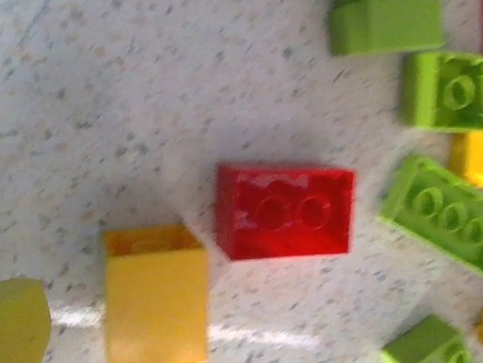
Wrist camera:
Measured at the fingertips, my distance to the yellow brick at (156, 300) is 69 mm.
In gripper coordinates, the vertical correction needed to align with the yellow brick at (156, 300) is 43 mm down.
